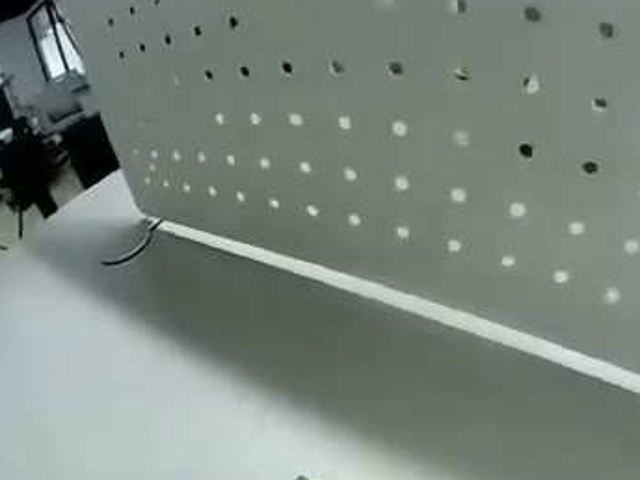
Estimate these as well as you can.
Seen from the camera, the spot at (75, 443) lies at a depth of 157 mm.
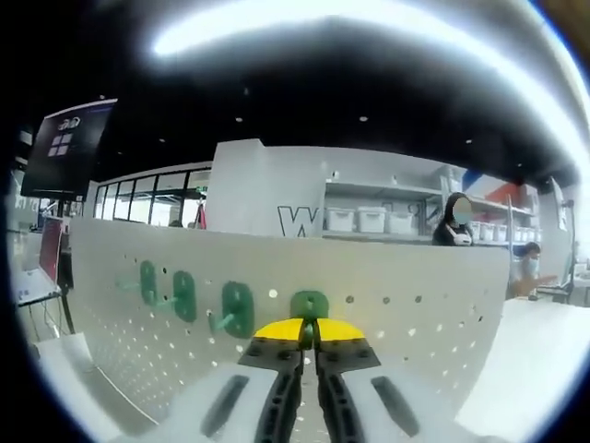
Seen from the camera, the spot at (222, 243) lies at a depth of 131 mm.
